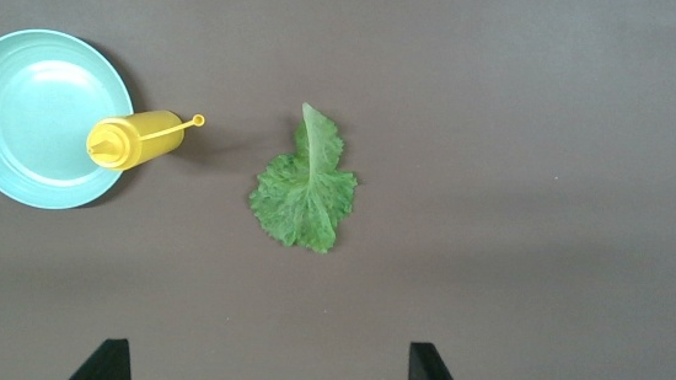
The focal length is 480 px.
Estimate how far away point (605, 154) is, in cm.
54.5
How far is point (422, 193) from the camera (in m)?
0.56
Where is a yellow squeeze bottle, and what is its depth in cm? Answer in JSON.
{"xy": [121, 142], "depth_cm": 39.9}
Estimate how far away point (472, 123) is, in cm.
54.2
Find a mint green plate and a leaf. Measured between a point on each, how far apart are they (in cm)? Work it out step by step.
Mint green plate: at (38, 86), depth ~ 53.4 cm
Leaf: at (304, 196), depth ~ 54.8 cm
Gap in the image plane ~ 32.5 cm
Depth gap = 54.8 - 53.4 = 1.4 cm
Total distance = sqrt(gap in the image plane**2 + depth gap**2) = sqrt(32.5**2 + 1.4**2) = 32.5 cm
